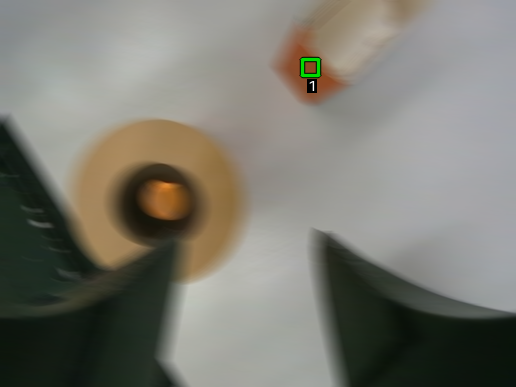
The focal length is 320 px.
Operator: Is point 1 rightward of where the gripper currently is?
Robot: yep
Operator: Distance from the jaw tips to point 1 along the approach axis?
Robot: 169 millimetres
